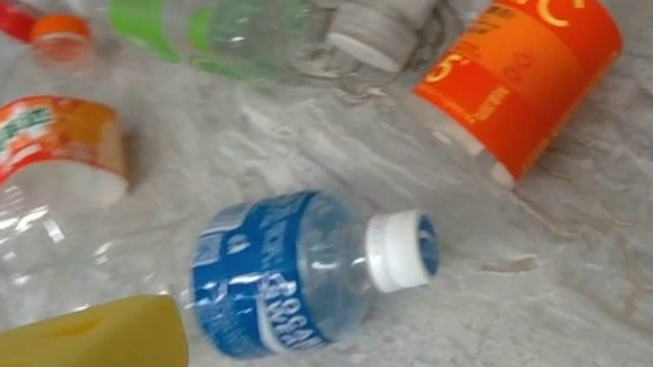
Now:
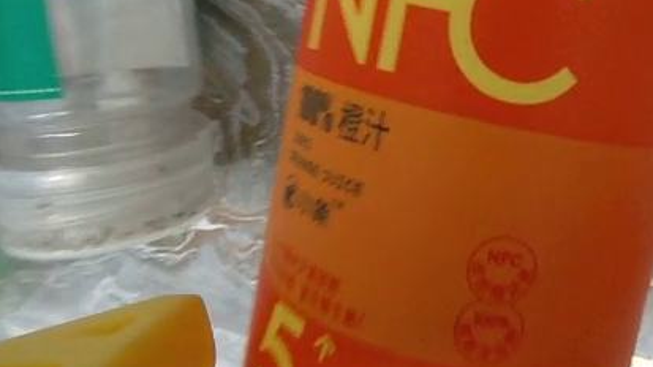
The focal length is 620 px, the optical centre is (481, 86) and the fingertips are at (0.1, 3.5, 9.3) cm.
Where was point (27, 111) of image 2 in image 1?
out of view
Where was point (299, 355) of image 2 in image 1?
[454, 64]
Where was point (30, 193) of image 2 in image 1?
[359, 16]
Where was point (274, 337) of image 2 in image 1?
[446, 62]
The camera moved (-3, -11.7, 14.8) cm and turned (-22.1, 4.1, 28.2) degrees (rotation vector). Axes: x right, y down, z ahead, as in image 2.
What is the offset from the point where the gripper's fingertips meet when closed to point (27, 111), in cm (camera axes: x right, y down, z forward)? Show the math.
Match in image 1: out of view, so can't triangulate
Depth by eye ≈ 10.7 cm
Right of the camera = (x - centre x) * depth / focal length = (27 - 481) * 10.7 / 620 = -7.8 cm
Down from the camera = (y - centre y) * depth / focal length = (111 - 86) * 10.7 / 620 = 0.4 cm
From the fingertips = (right, down, depth) - fingertips = (-7.8, 0.4, 10.7) - (0.1, 3.5, 9.3) = (-7.9, -3.1, 1.4) cm
If I closed now, would that point be between the fingertips? no
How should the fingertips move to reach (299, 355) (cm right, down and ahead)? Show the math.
Match in image 1: (454, 64)
Lens distortion: small
Without the rotation = (454, 64) rotated by (22.1, -4.1, -28.2) degrees = (336, -153)
Shift in y = -153 - 355 = -508 px
Pixels from centre = -153 - 86 = -239 px
Depth = (focal length * move down - pixels from centre * move ahead) / shift = (620 * (-11.7) - (-239) * 14.8) / (-508) = (-7254 - (-3537.2)) / (-508) = -3716.8 / (-508) = 7.3 cm
Right of the camera = (x - centre x) * depth / focal length = (299 - 481) * 7.3 / 620 = -2.1 cm
Down from the camera = (y - centre y) * depth / focal length = (355 - 86) * 7.3 / 620 = 3.2 cm
From the fingertips = (right, down, depth) - fingertips = (-2.1, 3.2, 7.3) - (0.1, 3.5, 9.3) = (-2.2, -0.3, -2.0) cm
If I closed now, would that point be between the fingertips? maybe
